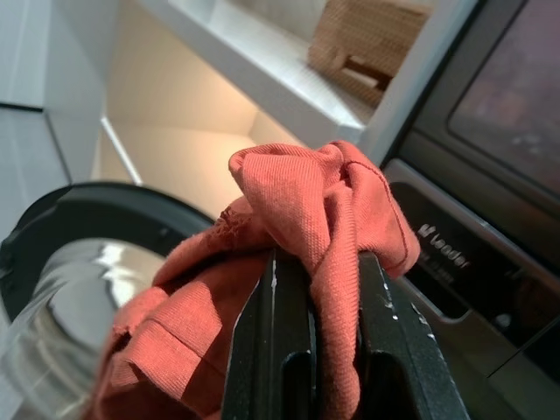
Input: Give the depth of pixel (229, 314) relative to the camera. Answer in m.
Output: Approx. 0.107 m
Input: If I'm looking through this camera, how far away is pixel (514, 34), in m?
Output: Approx. 0.244 m
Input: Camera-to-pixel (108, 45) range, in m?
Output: Approx. 0.770 m
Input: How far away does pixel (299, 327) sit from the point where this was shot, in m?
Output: Approx. 0.075 m
